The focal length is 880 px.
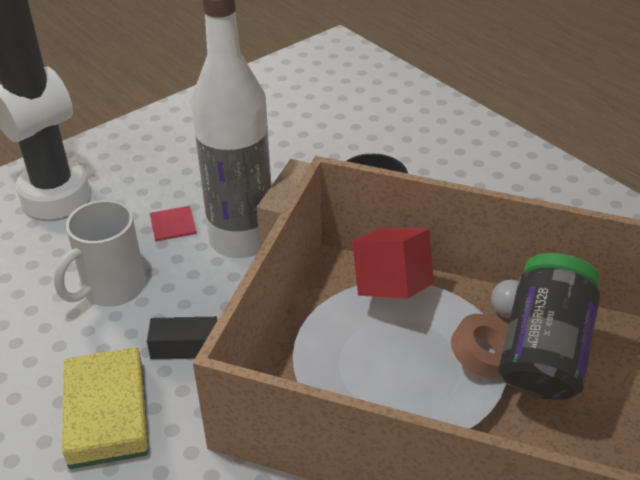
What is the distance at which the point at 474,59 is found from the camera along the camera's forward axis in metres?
3.135

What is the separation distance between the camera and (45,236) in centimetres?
101.8

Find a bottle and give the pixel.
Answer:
(230, 137)

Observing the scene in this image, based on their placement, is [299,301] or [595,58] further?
[595,58]

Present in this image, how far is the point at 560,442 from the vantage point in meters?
0.794

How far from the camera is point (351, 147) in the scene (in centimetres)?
114.0

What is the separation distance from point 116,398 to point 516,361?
36.3cm

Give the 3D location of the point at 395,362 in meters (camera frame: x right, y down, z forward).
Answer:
(0.074, 0.120, 0.862)

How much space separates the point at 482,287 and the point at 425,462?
0.290m

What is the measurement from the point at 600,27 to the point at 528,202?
2.685 metres

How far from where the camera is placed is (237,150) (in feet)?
2.913

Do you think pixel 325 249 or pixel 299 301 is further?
pixel 325 249

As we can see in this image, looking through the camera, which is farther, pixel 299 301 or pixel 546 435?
pixel 299 301

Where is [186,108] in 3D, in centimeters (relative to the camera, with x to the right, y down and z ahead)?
(-18.5, -18.2, 121.3)

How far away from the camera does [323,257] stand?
981 millimetres

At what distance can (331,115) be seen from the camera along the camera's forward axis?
119.6cm

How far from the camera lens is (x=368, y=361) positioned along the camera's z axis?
0.863 meters

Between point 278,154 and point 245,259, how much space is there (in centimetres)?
20.0
